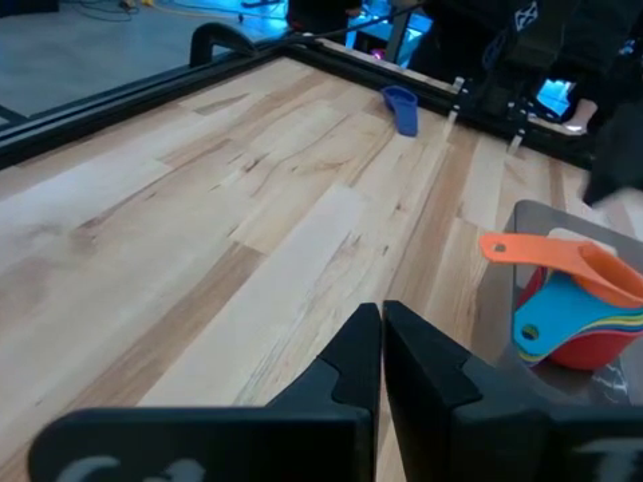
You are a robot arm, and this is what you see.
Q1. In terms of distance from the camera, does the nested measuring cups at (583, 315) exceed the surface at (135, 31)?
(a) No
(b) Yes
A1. a

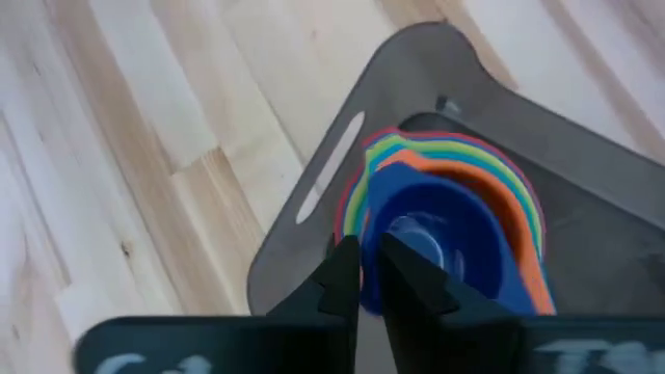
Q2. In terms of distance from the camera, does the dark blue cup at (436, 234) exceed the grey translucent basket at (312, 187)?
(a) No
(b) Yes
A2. a

